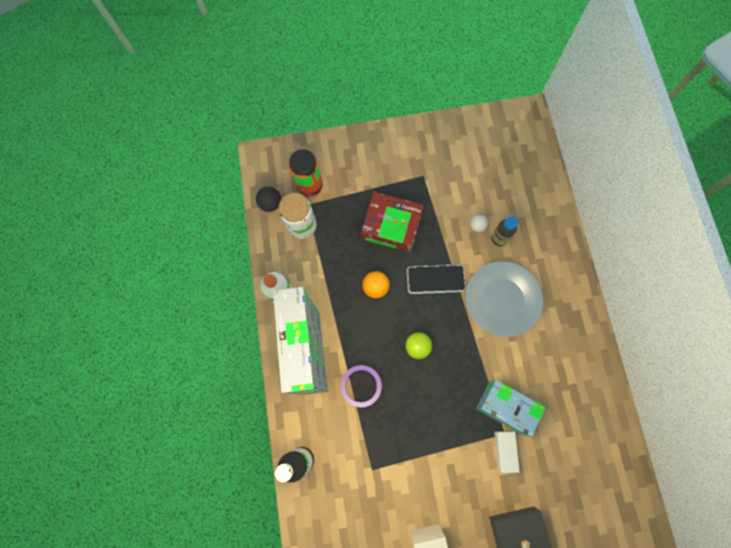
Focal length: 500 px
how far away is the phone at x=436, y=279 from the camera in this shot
The camera is 1.26 m from the phone at x=436, y=279.
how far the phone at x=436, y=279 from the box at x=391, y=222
approx 0.18 m
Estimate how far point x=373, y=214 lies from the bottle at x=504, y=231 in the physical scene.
Close to 0.32 m.
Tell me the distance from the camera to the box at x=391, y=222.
Approximately 1.25 m.
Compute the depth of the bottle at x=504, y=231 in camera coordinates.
Depth: 1.20 m.
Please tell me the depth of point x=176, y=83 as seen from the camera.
2.25 m or so.
